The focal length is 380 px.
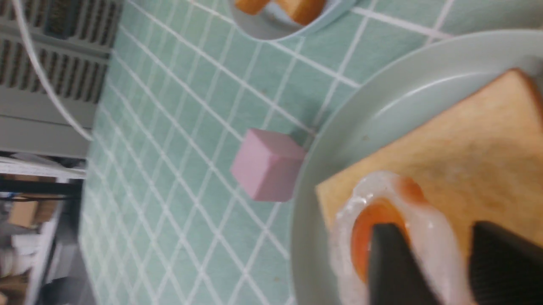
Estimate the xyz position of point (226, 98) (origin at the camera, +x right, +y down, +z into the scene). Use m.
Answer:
(-0.049, -0.056, 0.351)

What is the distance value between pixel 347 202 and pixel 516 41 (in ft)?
0.327

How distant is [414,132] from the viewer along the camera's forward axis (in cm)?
17.8

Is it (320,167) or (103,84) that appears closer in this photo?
(320,167)

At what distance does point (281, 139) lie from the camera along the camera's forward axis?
263mm

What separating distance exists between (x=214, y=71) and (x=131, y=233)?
0.784 feet

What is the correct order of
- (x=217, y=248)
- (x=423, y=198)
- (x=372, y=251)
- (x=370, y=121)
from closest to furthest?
(x=372, y=251) < (x=423, y=198) < (x=370, y=121) < (x=217, y=248)

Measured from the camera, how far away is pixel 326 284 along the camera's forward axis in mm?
229

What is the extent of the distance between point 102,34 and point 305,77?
0.481 metres

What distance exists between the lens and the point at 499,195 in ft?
0.491

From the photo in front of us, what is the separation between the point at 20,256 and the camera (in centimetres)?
218.0

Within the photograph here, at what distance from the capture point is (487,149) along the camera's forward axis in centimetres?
15.5

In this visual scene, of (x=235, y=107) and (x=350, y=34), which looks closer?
(x=350, y=34)

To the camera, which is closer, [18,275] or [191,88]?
[191,88]

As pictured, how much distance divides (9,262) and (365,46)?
2552 mm

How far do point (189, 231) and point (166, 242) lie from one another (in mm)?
48

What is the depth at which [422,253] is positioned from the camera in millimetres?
144

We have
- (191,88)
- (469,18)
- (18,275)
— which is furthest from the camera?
(18,275)

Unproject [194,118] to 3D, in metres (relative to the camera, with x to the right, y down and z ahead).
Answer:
(-0.087, -0.042, 0.393)

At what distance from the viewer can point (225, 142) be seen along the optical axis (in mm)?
343

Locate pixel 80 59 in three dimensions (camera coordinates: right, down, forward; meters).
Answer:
(-0.319, -0.162, 0.622)

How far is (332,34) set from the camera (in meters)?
0.258

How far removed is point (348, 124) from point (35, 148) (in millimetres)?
627
